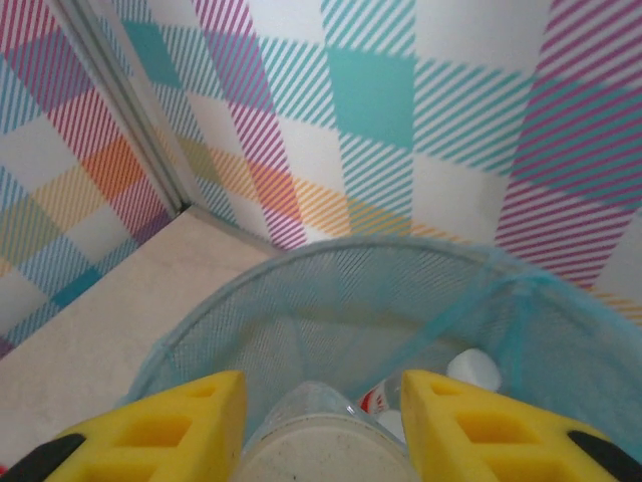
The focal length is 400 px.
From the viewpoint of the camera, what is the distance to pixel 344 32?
32.6 centimetres

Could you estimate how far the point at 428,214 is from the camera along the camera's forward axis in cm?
40.8

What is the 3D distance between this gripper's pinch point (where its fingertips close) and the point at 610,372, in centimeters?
17.3

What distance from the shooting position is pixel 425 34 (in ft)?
0.935

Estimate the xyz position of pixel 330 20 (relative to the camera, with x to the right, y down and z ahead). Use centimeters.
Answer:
(1.2, -18.5, 32.6)

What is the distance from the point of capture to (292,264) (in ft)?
0.874

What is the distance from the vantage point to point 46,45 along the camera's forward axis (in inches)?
21.58

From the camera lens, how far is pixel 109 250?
744 mm

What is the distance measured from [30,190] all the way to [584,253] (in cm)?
72.2

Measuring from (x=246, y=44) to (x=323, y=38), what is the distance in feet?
0.348

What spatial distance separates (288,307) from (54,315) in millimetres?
618

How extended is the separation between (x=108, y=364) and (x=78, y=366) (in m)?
0.047

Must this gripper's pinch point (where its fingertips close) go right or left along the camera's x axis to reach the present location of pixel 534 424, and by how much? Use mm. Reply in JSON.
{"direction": "right", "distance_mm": 35}

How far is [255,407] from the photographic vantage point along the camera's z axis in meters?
0.299

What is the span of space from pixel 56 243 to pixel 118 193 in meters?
0.132

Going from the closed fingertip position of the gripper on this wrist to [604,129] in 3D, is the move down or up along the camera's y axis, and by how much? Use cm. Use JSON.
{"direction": "up", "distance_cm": 10.9}

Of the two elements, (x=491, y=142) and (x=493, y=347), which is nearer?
(x=493, y=347)

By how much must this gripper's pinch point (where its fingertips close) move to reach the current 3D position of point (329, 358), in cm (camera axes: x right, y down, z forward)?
(1.0, 6.3, 24.0)

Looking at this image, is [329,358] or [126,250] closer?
[329,358]

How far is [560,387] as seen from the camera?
0.222 meters

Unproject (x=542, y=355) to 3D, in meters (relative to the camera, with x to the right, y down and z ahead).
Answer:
(0.132, 0.066, 0.228)

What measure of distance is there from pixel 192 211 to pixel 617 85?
0.698 metres

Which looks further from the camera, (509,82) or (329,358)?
(329,358)

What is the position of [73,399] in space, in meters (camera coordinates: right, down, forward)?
(-0.329, 0.212, 0.530)

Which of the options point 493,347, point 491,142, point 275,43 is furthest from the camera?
point 275,43

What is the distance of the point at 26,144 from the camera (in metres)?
0.572

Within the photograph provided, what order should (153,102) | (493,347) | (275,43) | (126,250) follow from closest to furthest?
(493,347) → (275,43) → (153,102) → (126,250)
